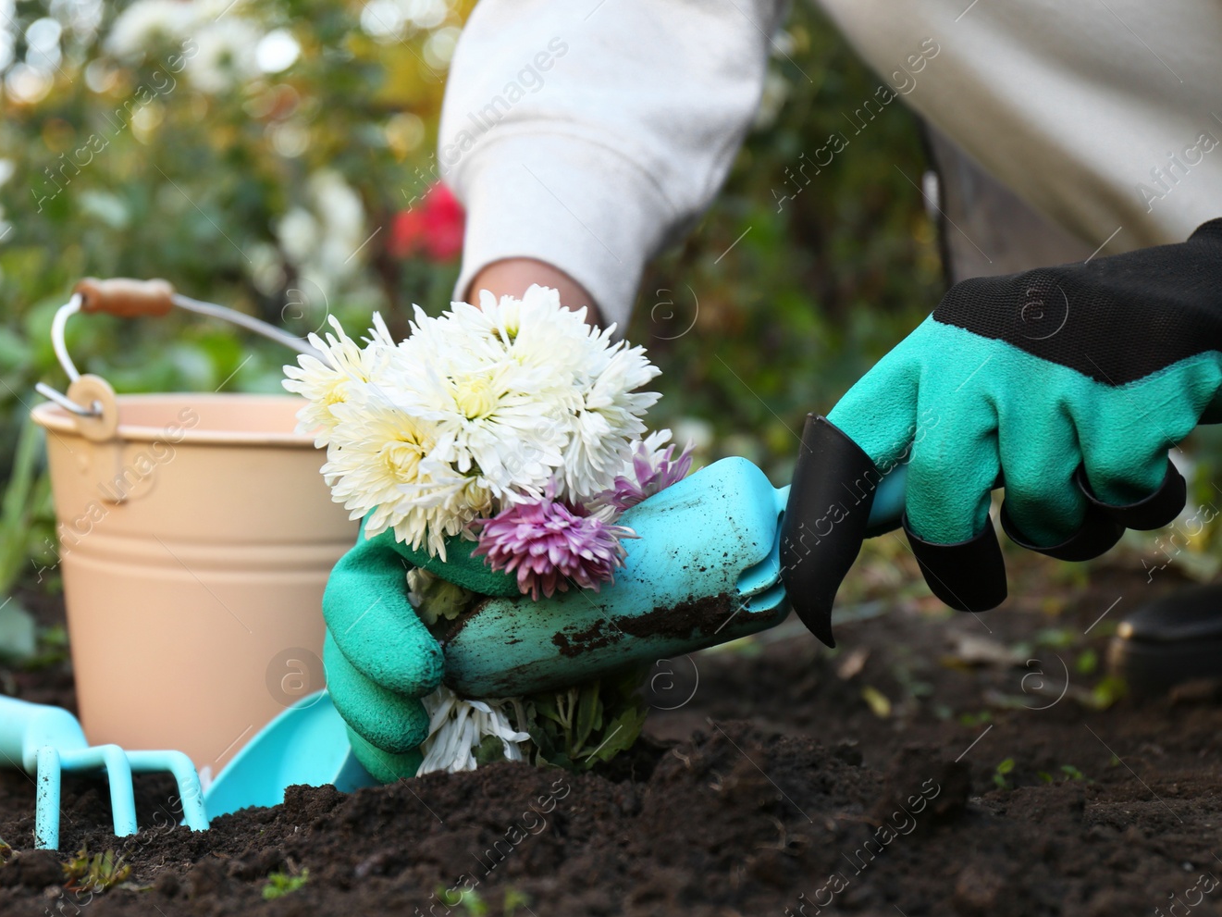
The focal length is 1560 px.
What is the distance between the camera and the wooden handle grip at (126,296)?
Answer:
80.0 centimeters
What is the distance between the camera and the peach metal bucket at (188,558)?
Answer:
71.5 centimeters
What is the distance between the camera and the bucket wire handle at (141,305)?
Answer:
80.3 centimeters
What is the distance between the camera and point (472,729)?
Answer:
62.1 centimeters
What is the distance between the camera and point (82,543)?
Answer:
74.6 centimeters
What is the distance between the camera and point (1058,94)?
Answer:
77.6 centimeters
